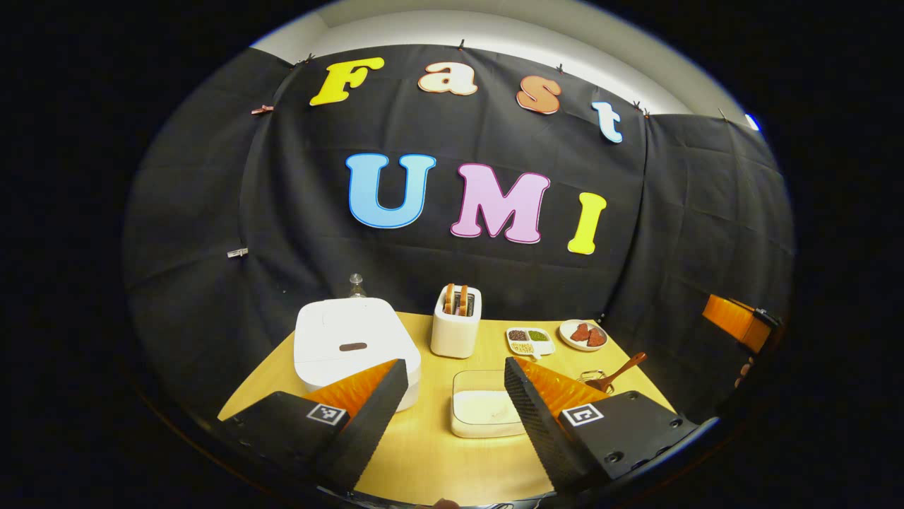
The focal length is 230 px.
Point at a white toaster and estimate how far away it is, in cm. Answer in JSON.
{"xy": [457, 322], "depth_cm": 55.6}
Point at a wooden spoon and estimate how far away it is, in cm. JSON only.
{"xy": [622, 371], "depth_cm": 34.5}
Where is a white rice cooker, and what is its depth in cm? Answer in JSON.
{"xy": [350, 343], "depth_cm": 37.6}
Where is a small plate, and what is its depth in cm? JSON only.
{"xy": [583, 334], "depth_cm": 70.4}
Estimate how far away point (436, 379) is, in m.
0.516
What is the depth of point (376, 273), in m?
0.846
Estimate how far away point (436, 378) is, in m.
0.518
